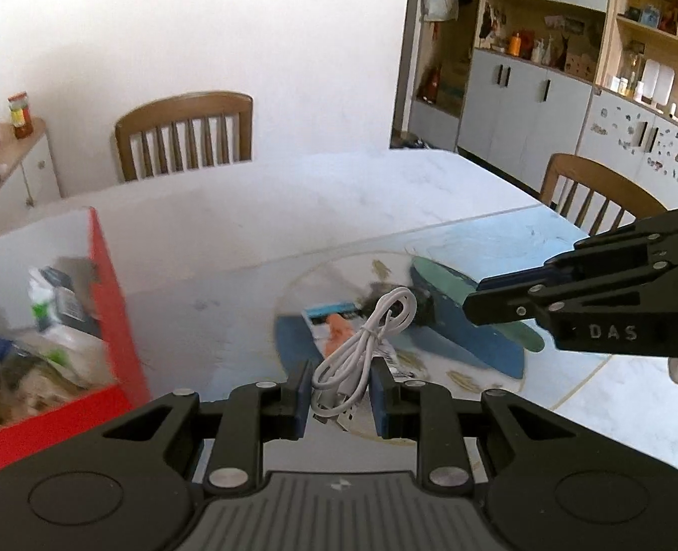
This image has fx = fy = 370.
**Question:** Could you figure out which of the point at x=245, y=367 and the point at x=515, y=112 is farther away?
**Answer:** The point at x=515, y=112, it's more distant.

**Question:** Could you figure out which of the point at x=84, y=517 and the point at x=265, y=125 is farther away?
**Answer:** The point at x=265, y=125, it's more distant.

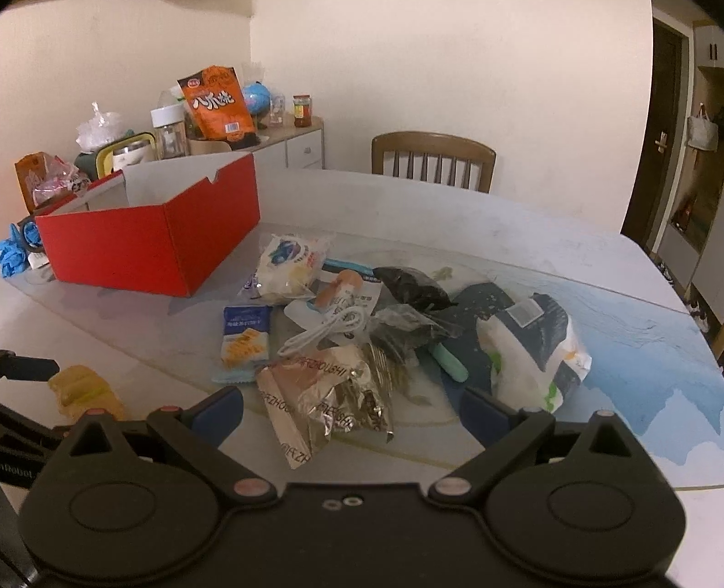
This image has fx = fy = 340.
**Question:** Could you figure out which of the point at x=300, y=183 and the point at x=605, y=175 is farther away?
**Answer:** The point at x=605, y=175, it's more distant.

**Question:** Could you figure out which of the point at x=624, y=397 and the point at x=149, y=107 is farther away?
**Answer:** The point at x=149, y=107, it's more distant.

